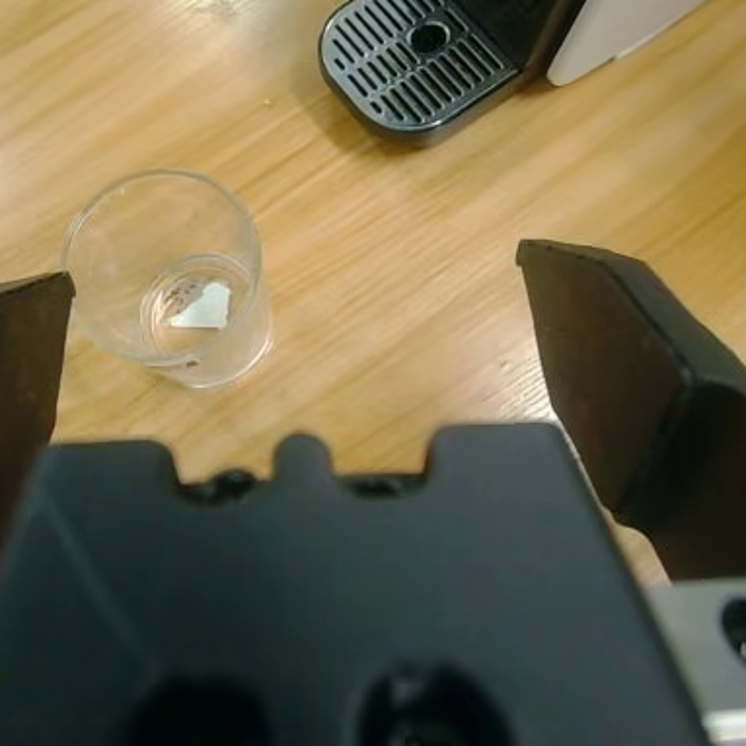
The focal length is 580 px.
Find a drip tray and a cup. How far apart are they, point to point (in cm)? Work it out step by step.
Drip tray: at (404, 53), depth ≈ 28.4 cm
Cup: at (166, 250), depth ≈ 28.8 cm
Difference across the image ≈ 15.2 cm
Depth difference = 28.8 − 28.4 = 0.4 cm
Total distance = √(difference across the image² + depth difference²) = √(15.2² + 0.4²) = 15.2 cm
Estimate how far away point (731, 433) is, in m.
0.071
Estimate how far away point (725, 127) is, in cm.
29.4
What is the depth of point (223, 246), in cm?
28.5
